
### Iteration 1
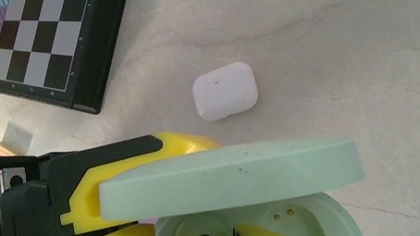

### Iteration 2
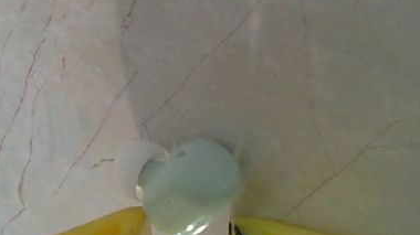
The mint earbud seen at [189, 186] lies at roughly 8.3 cm from the camera.
